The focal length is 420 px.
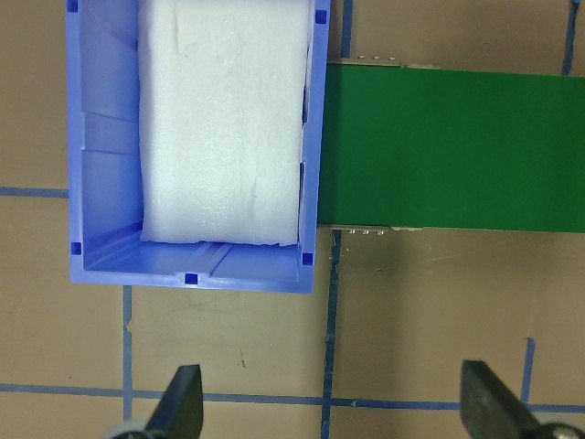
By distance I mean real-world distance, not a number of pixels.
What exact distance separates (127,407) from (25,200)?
0.272 metres

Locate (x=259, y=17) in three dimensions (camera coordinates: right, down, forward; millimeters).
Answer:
(-36, -204, 425)

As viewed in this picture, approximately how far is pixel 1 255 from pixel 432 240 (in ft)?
1.633

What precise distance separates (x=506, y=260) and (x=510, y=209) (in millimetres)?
105

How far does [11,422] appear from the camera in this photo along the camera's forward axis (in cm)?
51.6

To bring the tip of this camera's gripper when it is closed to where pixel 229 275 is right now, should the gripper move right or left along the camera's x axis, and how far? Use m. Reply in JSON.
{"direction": "left", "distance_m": 0.067}

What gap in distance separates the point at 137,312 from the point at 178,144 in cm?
20.5

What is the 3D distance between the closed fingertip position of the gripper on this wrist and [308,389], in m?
0.379

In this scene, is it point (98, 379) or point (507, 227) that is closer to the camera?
point (507, 227)

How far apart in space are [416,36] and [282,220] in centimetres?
24.7

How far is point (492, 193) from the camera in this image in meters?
0.408

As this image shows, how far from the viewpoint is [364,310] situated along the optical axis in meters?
0.498

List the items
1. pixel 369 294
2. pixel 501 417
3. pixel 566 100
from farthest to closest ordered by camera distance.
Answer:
pixel 369 294 > pixel 566 100 > pixel 501 417

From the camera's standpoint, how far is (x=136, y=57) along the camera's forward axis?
43.1 centimetres

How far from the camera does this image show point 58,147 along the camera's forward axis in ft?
1.548

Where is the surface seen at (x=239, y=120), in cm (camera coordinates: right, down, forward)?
(-5.7, -10.4, 43.6)

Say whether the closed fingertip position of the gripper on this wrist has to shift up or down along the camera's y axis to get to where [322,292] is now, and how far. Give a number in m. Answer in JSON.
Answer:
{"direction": "down", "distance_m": 0.025}

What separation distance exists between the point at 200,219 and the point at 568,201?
14.45 inches

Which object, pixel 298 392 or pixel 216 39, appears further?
pixel 298 392

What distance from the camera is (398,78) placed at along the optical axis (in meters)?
0.394

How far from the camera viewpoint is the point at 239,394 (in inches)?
20.13

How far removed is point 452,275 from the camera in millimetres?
493

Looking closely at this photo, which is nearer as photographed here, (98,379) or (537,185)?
(537,185)

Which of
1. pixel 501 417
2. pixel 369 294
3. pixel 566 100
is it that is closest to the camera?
pixel 501 417

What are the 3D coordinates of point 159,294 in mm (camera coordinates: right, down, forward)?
(-158, 85, 494)

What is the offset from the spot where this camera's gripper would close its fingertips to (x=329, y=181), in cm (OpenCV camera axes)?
(2.1, -9.5, 24.5)

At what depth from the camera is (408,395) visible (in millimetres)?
512
